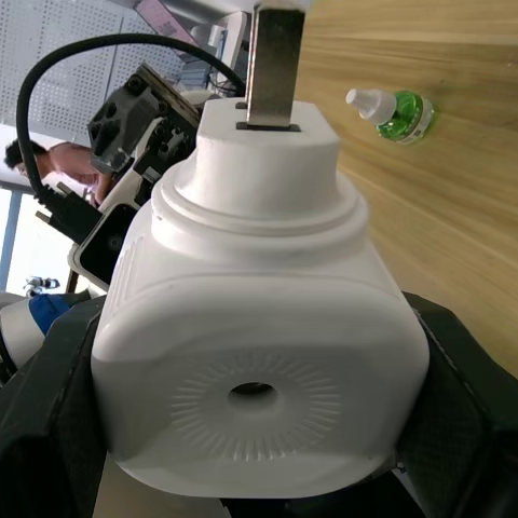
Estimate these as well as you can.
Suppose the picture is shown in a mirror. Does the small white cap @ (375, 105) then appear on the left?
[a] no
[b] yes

b

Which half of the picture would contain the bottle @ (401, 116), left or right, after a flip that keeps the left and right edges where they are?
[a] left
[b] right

b

